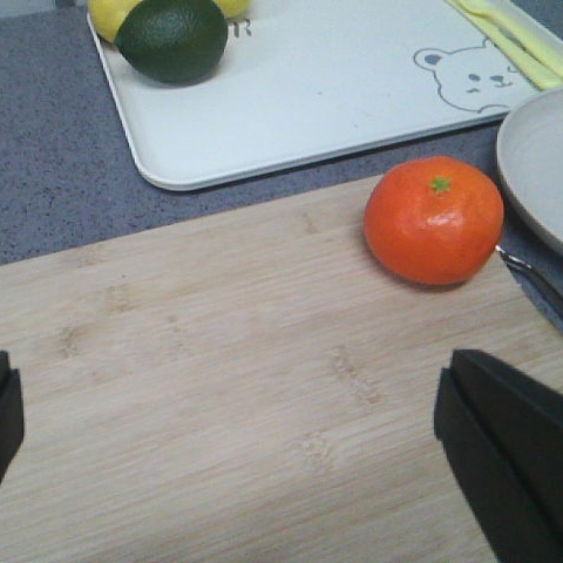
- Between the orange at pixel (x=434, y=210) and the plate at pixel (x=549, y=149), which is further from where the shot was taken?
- The plate
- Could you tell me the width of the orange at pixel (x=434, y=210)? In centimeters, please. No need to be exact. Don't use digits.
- Seven centimetres
